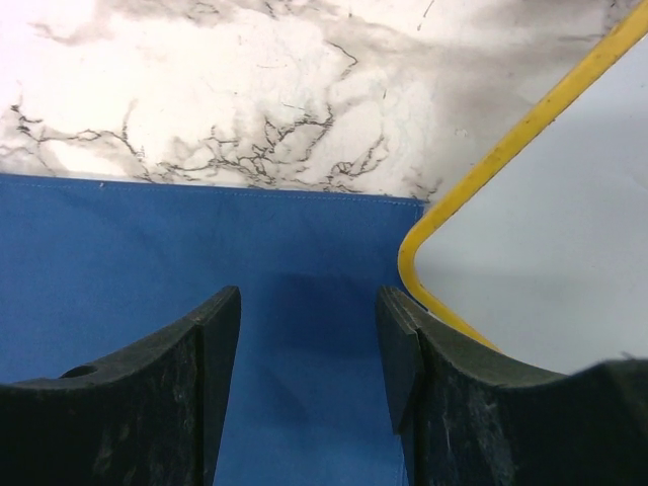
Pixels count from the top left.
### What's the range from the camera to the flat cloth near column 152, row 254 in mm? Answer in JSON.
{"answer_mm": 175}

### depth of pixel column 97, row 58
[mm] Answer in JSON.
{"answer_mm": 179}

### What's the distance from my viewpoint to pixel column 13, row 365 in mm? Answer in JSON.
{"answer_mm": 171}

